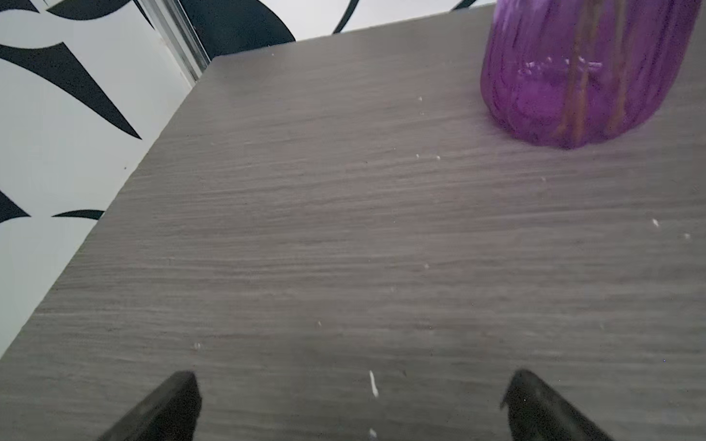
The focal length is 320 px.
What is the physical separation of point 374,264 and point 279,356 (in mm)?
68

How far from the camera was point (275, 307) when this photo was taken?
7.26 inches

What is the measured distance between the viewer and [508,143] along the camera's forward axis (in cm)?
22.5

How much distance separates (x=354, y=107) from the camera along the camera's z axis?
11.71 inches

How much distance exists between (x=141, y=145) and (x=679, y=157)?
1.570 feet

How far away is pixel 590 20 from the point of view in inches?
6.38

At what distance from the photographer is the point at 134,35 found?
380 millimetres

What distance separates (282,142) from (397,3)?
0.815ft

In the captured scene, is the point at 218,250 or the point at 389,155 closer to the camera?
the point at 218,250

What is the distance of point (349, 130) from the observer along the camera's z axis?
27.7 cm

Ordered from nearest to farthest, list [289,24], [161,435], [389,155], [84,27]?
[161,435] < [389,155] < [84,27] < [289,24]

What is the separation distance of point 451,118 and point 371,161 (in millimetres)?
73

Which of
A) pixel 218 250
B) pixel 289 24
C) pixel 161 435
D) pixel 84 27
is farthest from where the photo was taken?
pixel 289 24

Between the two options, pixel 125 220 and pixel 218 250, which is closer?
pixel 218 250

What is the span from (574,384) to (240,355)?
0.153 metres

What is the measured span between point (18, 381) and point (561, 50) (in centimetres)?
36.6

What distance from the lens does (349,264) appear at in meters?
0.192

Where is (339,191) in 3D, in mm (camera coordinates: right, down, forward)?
(-9, -20, 233)

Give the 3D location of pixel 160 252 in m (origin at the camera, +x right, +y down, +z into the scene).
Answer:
(-0.143, 0.022, 0.238)

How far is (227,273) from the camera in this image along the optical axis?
0.684 feet

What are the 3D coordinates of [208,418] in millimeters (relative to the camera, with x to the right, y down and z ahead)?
(-69, 87, 155)

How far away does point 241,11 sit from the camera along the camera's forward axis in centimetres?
42.7
